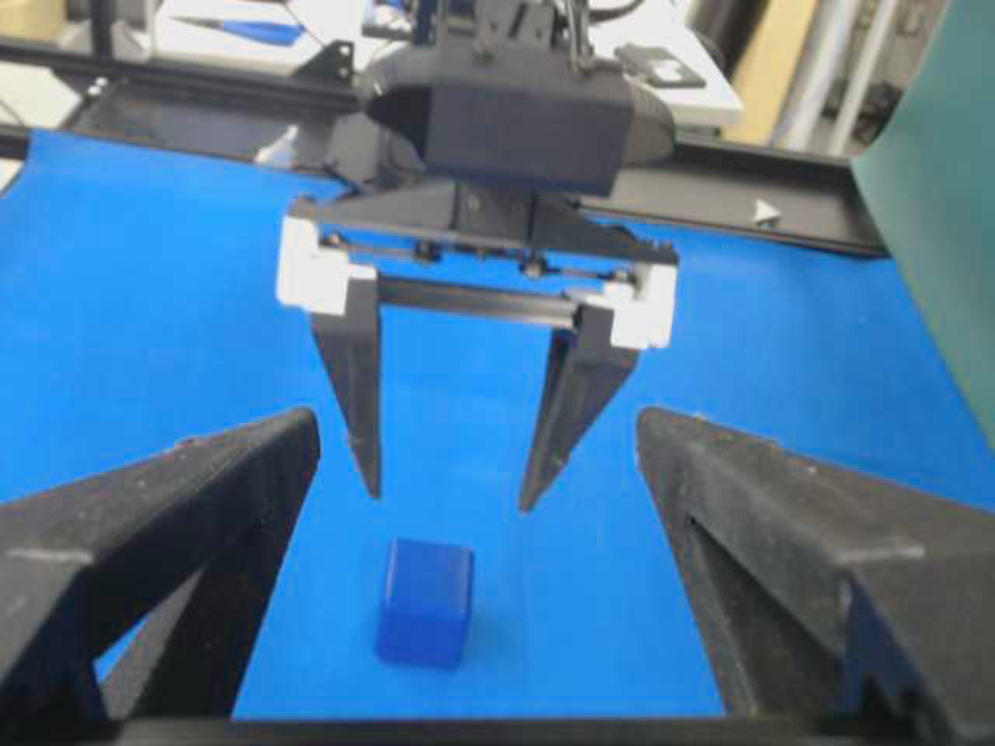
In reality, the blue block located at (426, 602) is 4 cm wide.
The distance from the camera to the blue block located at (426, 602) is 42 cm.
